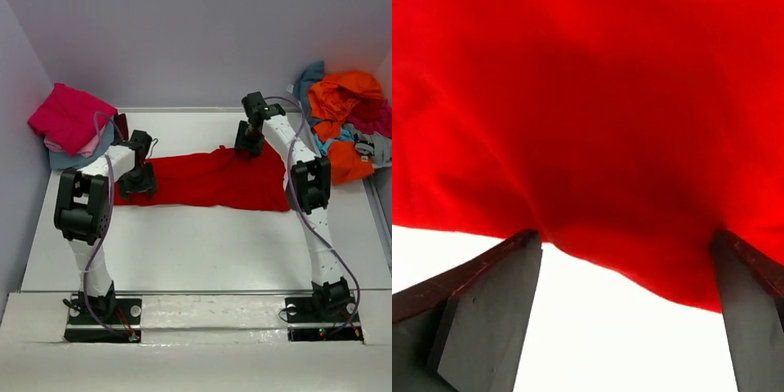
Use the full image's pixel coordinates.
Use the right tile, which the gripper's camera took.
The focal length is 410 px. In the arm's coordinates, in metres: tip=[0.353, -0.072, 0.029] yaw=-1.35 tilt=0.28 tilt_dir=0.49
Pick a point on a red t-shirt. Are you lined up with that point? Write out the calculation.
Red t-shirt: pixel (648, 92)
Where the gripper would land: (624, 235)
Offset right in the image ≈ 0.009 m
Offset up in the image ≈ 0.053 m
Image right, in the arm's axes = (cos(yaw), sin(yaw)) = (cos(-1.35), sin(-1.35)) = (0.219, -0.976)
Image up, in the arm's axes = (-sin(yaw), cos(yaw)) = (0.976, 0.219)
Move = offset right · image right + offset up · image up = 0.009 · (0.219, -0.976) + 0.053 · (0.976, 0.219) = (0.054, 0.003) m
New position = tip + move = (0.353, -0.072) + (0.054, 0.003) = (0.407, -0.069) m
Distance to move = √(0.054² + 0.003²) = 0.054 m
Lined up (within 0.02 m)? 0.054 ≥ 0.02, so no
